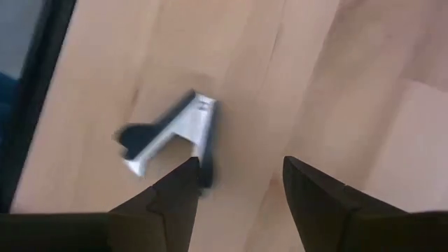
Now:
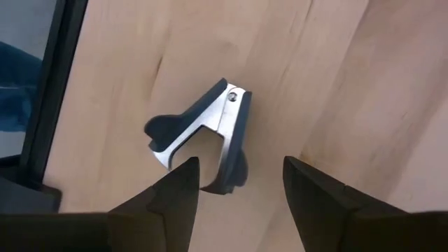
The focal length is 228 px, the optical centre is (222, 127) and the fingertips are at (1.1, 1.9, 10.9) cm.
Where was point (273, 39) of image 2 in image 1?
[244, 70]
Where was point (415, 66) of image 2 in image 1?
[369, 95]
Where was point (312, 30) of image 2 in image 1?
[278, 63]
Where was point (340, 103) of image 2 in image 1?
[307, 125]
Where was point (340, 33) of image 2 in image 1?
[303, 65]
